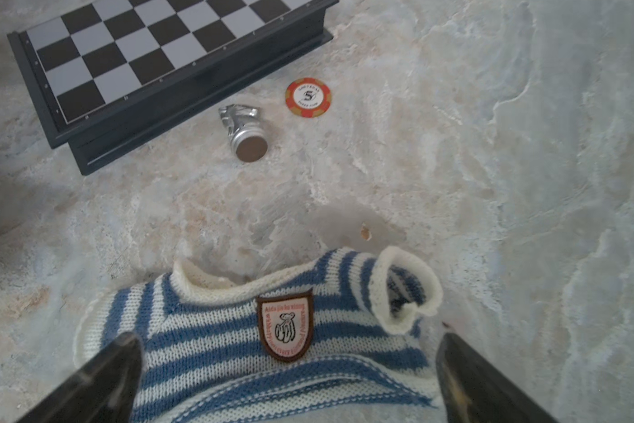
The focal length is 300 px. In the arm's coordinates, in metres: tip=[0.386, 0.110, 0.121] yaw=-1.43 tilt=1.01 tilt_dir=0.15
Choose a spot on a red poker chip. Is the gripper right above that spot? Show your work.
Red poker chip: at (308, 94)
Spot straight below the gripper: (281, 363)
Offset right in the picture: about 0.025 m
Offset up in the picture: about 0.190 m
Picture right, in the arm's axes = (cos(yaw), sin(yaw)) = (cos(-1.43), sin(-1.43)) = (0.140, -0.990)
Picture up, in the arm's axes = (-sin(yaw), cos(yaw)) = (0.990, 0.140)
Move = offset right * picture right + offset up * picture up = 0.025 * (0.140, -0.990) + 0.190 * (0.990, 0.140) = (0.192, 0.002) m
New position = tip + move = (0.386, 0.110) + (0.192, 0.002) = (0.578, 0.112) m
Length of the move = sqrt(0.192^2 + 0.002^2) = 0.192 m
Lined up (within 0.02 m)? 0.192 >= 0.02, so no
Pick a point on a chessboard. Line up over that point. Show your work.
Chessboard: at (136, 44)
Spot straight below the gripper: (281, 363)
Offset right in the picture: about -0.115 m
Offset up in the picture: about 0.209 m
Picture right, in the arm's axes = (cos(yaw), sin(yaw)) = (cos(-1.43), sin(-1.43)) = (0.140, -0.990)
Picture up, in the arm's axes = (-sin(yaw), cos(yaw)) = (0.990, 0.140)
Move = offset right * picture right + offset up * picture up = -0.115 * (0.140, -0.990) + 0.209 * (0.990, 0.140) = (0.191, 0.143) m
New position = tip + move = (0.386, 0.110) + (0.191, 0.143) = (0.577, 0.253) m
Length of the move = sqrt(0.191^2 + 0.143^2) = 0.239 m
Lined up to begin with (within 0.02 m)? 0.239 >= 0.02, so no
